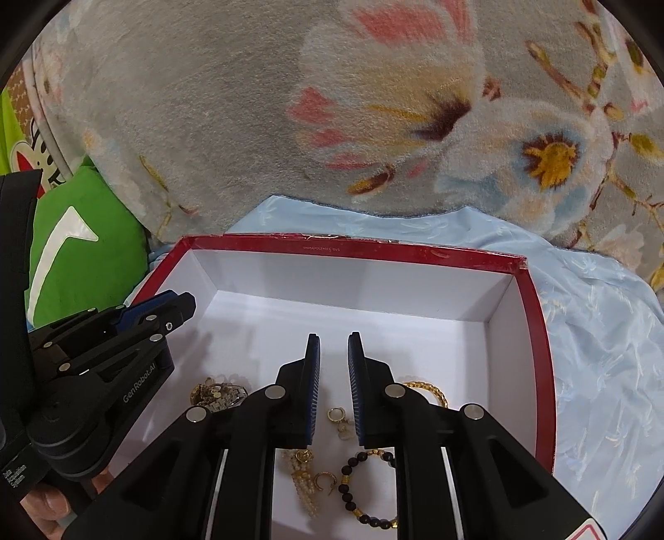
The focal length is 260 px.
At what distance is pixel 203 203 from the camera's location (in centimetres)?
31.1

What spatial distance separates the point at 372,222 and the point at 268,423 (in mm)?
238

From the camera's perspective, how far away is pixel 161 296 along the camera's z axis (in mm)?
154

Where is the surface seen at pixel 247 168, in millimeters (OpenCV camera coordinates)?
(-100, -128, 268)

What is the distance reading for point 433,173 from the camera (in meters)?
0.229

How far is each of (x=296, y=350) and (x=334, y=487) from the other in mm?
132

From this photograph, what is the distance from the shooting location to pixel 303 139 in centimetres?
22.5

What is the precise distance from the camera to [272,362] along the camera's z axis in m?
0.232

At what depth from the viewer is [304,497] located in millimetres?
142

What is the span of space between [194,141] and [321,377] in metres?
0.287

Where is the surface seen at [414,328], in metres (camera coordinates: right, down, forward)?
(0.076, 0.046, 0.232)

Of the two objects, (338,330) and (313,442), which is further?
(338,330)

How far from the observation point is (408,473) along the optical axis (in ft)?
0.145

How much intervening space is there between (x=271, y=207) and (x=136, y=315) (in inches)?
8.10

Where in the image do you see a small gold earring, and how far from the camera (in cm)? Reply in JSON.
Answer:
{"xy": [337, 416], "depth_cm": 18.9}

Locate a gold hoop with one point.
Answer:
[428,388]

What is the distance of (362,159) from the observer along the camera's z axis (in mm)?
233

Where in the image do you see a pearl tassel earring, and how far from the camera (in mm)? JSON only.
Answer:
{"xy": [305, 478], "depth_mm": 149}

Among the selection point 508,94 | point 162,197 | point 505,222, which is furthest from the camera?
point 162,197

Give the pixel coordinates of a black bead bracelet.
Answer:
(353, 486)

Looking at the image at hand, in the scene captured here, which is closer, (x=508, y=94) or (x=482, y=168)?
(x=508, y=94)
